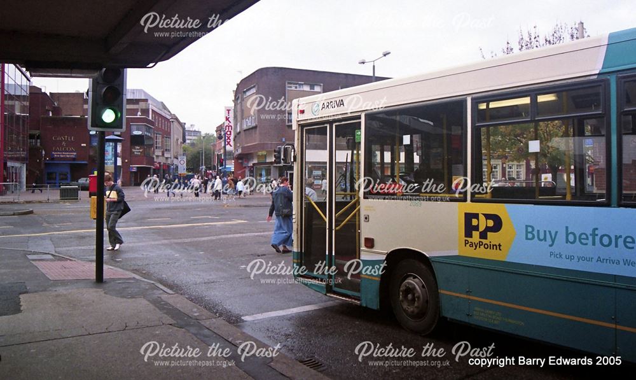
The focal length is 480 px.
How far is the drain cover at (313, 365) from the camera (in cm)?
484.0
